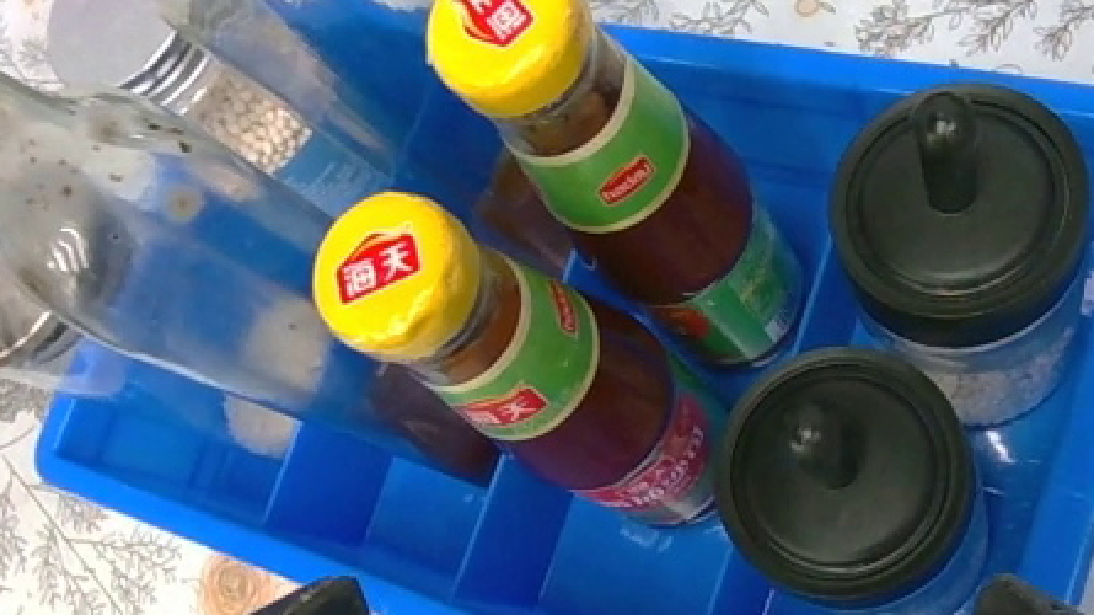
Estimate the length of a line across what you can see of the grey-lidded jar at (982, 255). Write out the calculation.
True size ~ 5.7 cm
Edges: (840, 261), (1086, 251)
Size in pixels = sqrt((1086 - 840)**2 + (261 - 251)**2) = 246 px
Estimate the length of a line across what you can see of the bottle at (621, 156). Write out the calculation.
True size ~ 4.0 cm
Edges: (558, 215), (680, 102)
Size in pixels = sqrt((680 - 558)**2 + (215 - 102)**2) = 166 px
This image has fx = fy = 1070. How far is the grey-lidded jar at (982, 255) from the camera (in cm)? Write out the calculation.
Distance = focal length * true size / size in pixels = 1070 * 5.7 / 246 = 24.8 cm
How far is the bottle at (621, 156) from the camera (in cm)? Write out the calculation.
Distance = focal length * true size / size in pixels = 1070 * 4.0 / 166 = 25.8 cm
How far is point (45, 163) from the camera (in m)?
0.214
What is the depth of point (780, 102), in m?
0.326
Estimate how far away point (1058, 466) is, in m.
0.267
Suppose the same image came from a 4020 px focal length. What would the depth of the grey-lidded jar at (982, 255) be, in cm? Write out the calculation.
Distance = focal length * true size / size in pixels = 4020 * 5.7 / 246 = 93.1 cm
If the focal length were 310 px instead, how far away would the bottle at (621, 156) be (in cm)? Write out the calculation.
Distance = focal length * true size / size in pixels = 310 * 4.0 / 166 = 7.5 cm
